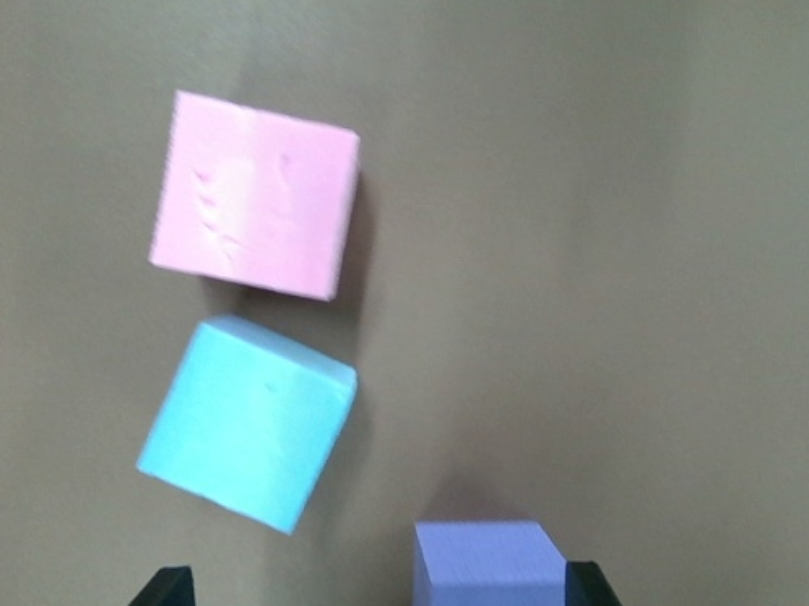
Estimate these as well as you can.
Scanning the photo from its left edge to its right, does the centre come before or after the light blue block near (x=257, y=406)?
after
Turn the image a quarter turn anticlockwise: which of the pink block near (x=260, y=184) or the light blue block near (x=257, y=406) is then nearer the left-hand edge?
the pink block
